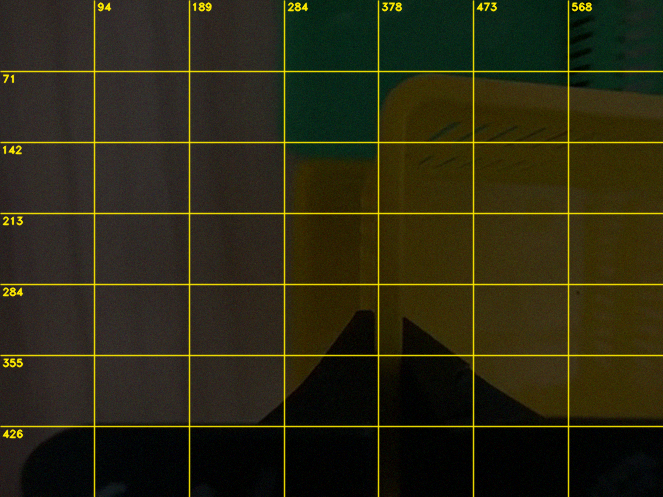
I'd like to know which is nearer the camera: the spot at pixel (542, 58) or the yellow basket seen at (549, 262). yellow basket seen at (549, 262)
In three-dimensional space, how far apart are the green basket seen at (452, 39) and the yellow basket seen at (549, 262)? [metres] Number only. 0.112
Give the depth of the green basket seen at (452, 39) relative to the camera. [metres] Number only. 0.208
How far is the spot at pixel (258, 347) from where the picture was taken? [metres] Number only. 0.208
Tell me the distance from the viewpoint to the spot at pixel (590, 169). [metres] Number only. 0.153
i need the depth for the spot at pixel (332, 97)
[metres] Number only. 0.199
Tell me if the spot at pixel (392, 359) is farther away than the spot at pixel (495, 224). no
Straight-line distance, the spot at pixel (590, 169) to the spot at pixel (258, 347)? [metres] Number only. 0.153
